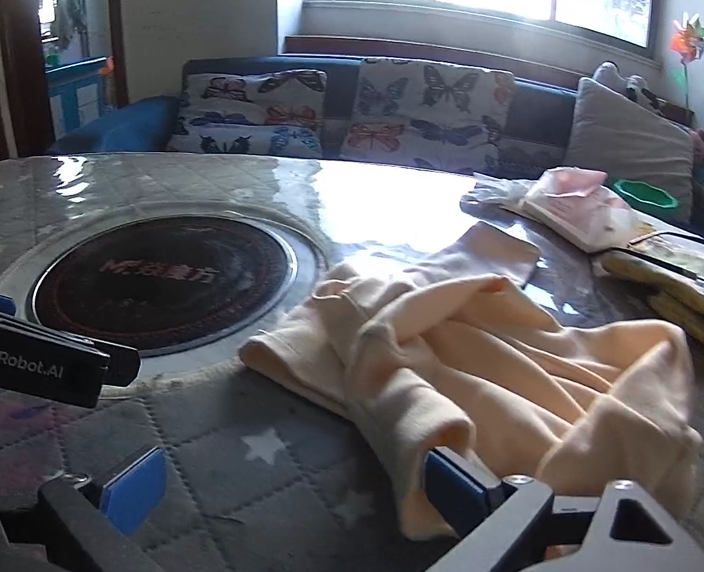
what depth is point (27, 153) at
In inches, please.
89.8 inches

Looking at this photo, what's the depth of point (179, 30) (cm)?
190.4 centimeters

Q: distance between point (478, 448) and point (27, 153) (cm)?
297.9 centimeters

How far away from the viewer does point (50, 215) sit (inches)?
19.3 inches

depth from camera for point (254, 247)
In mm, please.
438 millimeters

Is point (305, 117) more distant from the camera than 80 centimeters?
Yes

